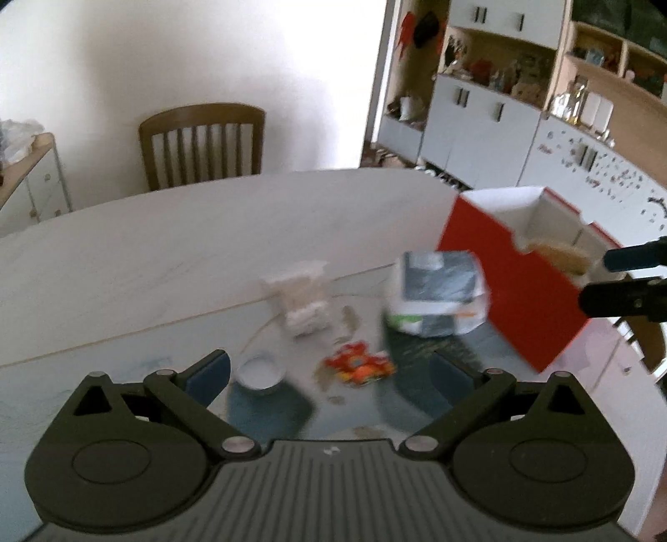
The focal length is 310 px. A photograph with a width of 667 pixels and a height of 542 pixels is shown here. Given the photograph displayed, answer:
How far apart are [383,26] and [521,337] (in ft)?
10.310

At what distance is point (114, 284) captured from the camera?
0.300 meters

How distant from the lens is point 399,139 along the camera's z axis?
2708 millimetres

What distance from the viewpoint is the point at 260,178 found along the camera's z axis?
528 millimetres

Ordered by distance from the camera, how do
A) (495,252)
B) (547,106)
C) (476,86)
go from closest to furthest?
(495,252) < (547,106) < (476,86)

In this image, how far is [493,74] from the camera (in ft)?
6.182

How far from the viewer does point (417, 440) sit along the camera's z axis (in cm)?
5.9

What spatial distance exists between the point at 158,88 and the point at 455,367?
114.3 centimetres

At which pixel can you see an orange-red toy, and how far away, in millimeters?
(359, 367), 257 millimeters

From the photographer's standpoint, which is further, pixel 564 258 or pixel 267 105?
pixel 267 105

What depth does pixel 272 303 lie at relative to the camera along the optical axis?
0.317 m

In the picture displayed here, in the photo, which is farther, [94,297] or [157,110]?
[157,110]

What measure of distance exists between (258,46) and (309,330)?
1058 mm

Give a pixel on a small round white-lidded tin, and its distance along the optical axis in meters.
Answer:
[260, 372], 0.244 meters

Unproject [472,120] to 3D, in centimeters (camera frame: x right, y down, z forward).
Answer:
(106.7, -118.0, 194.6)

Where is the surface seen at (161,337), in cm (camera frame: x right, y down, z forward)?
(-16.0, 5.6, 26.3)

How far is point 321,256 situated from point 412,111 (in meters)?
2.804

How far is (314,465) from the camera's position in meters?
0.053

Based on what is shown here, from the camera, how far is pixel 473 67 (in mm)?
2018
